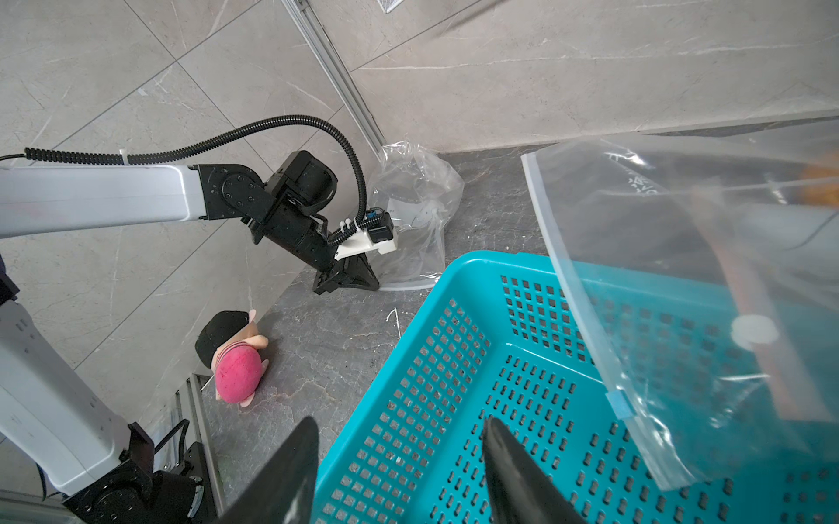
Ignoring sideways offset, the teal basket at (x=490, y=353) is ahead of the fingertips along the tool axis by 19 centimetres.
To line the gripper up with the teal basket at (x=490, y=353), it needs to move 9 centimetres to the right.
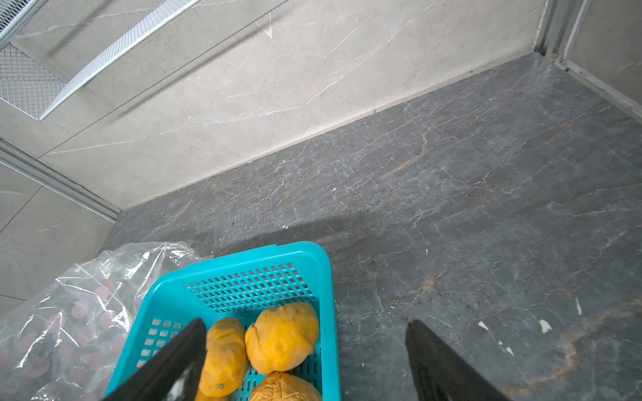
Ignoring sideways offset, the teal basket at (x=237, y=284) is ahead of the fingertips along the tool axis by 15 centimetres.
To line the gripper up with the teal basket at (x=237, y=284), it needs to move 9 centimetres to the left.
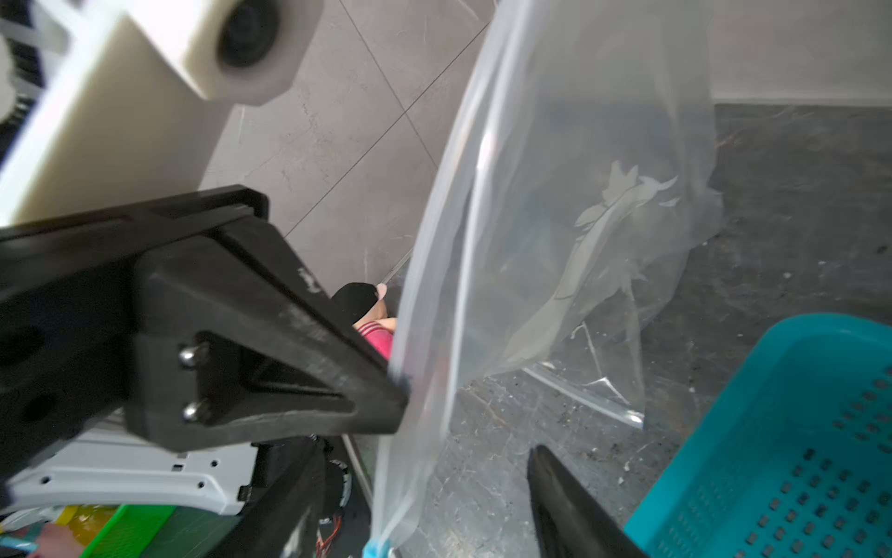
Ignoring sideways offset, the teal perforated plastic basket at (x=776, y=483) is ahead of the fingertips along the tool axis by 9 centimetres.
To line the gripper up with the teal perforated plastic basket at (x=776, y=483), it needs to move 27 centimetres to the right.
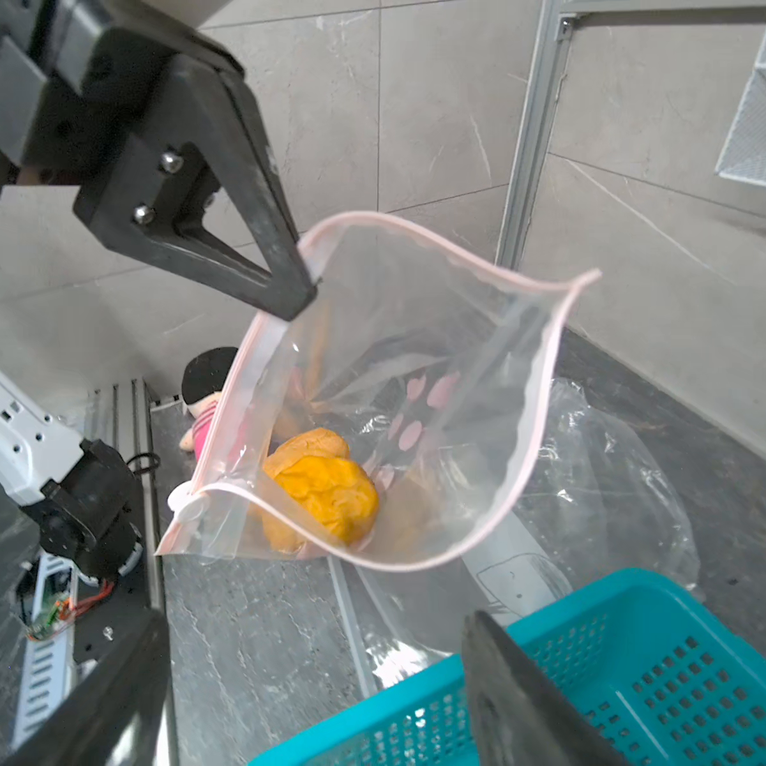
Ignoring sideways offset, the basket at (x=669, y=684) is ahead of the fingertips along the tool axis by 13 centimetres.
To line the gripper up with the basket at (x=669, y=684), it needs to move 26 centimetres to the right.
